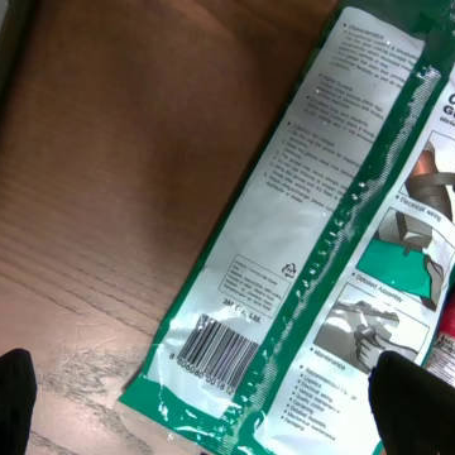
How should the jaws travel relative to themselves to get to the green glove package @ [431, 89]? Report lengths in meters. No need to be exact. 0.13 m to the right, 0.04 m up, 0.16 m forward
